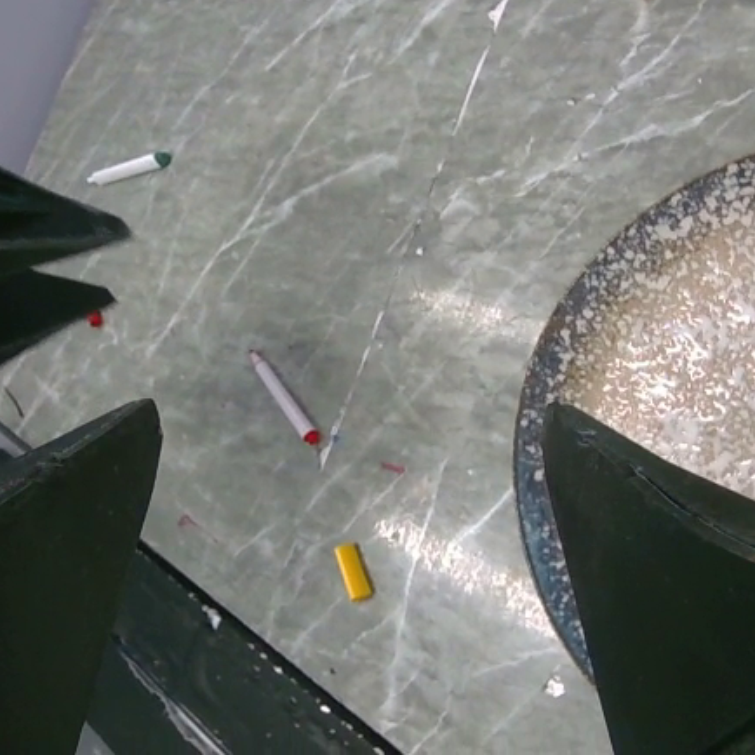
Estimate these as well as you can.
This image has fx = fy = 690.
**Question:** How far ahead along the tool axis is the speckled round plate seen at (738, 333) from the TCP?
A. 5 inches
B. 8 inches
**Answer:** A.

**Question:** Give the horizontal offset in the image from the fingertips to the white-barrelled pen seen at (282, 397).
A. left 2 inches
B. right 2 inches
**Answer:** A.

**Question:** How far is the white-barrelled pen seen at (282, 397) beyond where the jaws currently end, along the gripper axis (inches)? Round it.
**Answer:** 7 inches

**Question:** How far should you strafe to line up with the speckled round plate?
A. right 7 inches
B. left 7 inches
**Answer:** A.

